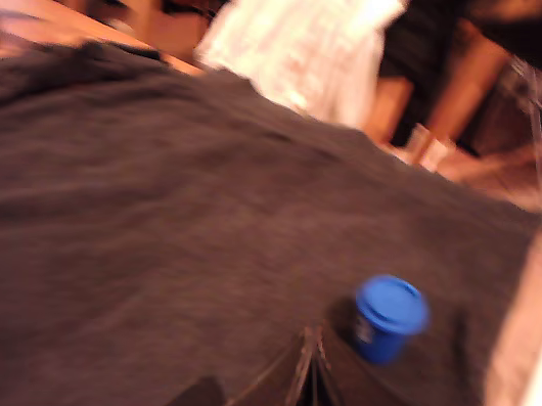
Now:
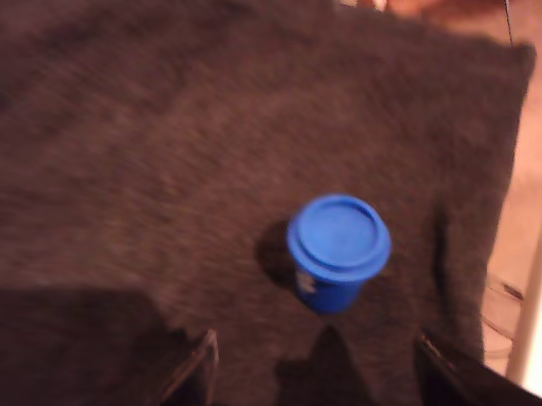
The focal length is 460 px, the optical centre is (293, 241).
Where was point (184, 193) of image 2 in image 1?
[281, 267]
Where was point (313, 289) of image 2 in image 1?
[369, 340]
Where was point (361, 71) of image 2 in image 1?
[412, 210]
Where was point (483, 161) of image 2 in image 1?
[497, 283]
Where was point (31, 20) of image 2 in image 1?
[189, 144]
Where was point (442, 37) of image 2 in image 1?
[475, 197]
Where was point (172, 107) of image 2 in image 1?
[277, 213]
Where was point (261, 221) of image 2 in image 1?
[332, 294]
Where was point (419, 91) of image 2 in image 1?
[454, 230]
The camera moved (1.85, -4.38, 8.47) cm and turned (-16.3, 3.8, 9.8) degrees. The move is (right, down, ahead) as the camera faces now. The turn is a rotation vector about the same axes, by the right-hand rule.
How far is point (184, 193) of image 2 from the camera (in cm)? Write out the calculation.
In image 1: (281, 267)
Lens distortion: small
With the camera's turn undone = (281, 267) rotated by (16.3, -3.8, -9.8) degrees = (243, 139)
Disparity in x = 243 − 184 = 59 px
Pixels from centre = 243 − 293 = -50 px
Depth = (focal length × move right − pixels from centre × move ahead) / disparity = (460 × 1.85 − (-50) × 8.47) / 59 = (851 − (-423.5)) / 59 = 1274.5 / 59 = 21.6 cm
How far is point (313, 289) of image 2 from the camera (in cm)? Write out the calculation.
In image 1: (369, 340)
Lens distortion: small
With the camera's turn undone = (369, 340) rotated by (16.3, -3.8, -9.8) degrees = (341, 196)
Disparity in y = 196 − 289 = -93 px
Pixels from centre = 196 − 241 = -45 px
Depth = (focal length × move down − pixels from centre × move ahead) / disparity = (460 × (-4.38) − (-45) × 8.47) / (-93) = (-2014.8 − (-381.15)) / (-93) = -1633.65 / (-93) = 17.6 cm
